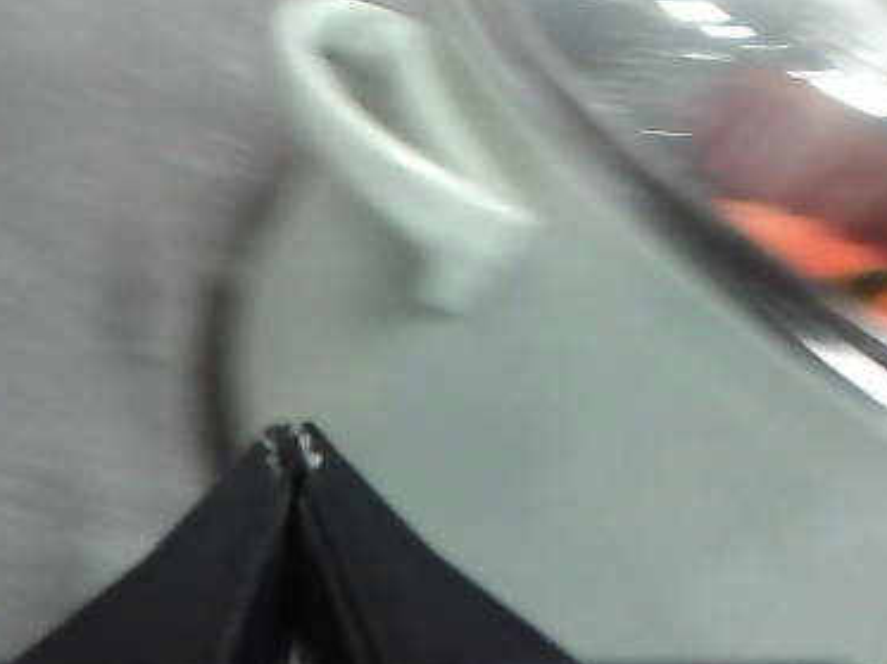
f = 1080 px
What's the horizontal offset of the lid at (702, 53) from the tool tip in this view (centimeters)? right by 13.2 cm
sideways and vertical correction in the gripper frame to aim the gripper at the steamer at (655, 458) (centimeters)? right by 6.1 cm, down by 2.5 cm
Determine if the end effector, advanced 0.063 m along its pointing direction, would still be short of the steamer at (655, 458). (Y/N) N
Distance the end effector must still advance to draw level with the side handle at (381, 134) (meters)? 0.068 m
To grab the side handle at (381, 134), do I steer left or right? right
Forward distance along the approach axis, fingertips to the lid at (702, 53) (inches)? 9.1 in
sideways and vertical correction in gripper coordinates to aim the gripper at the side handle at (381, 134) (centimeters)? right by 1.6 cm, up by 2.4 cm
